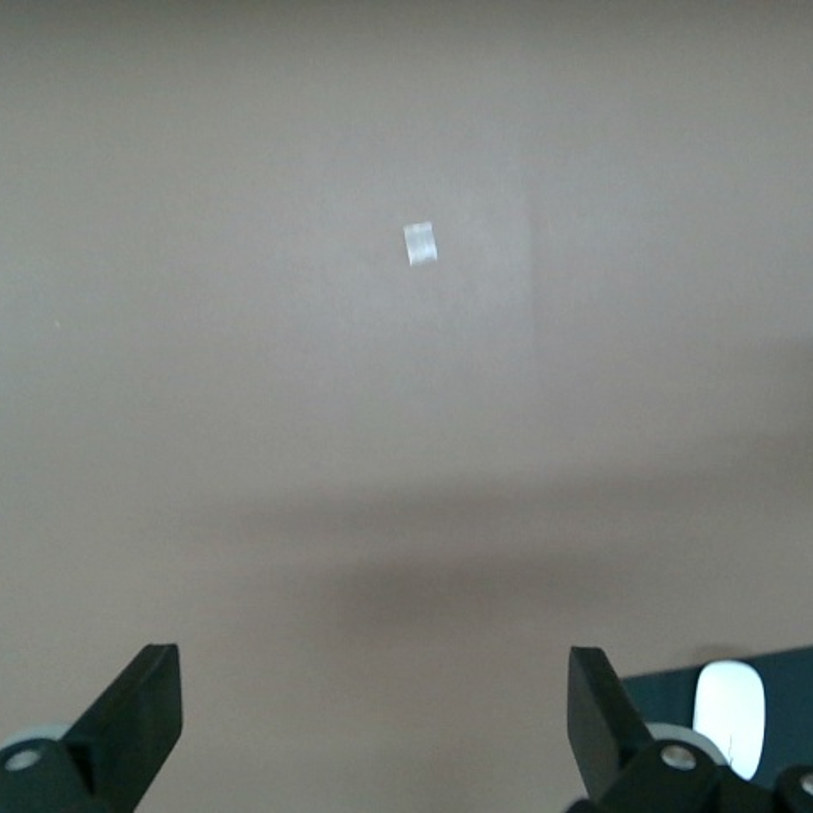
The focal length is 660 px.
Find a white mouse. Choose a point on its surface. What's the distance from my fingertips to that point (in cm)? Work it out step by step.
Where the fingertips would meet: at (375, 662), depth ≈ 16.4 cm
White mouse: at (729, 698), depth ≈ 56.2 cm
Ahead = object depth - fingertip depth = 56.2 - 16.4 = 39.8 cm
Right of the fingertips ≈ 28.0 cm
Down from the fingertips ≈ 18.4 cm
Total distance = √(ahead² + right² + down²) = √(39.8² + 28.0² + 18.4²) = 52.0 cm
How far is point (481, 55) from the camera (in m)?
0.538
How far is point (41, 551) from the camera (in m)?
0.599
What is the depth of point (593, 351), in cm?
55.8
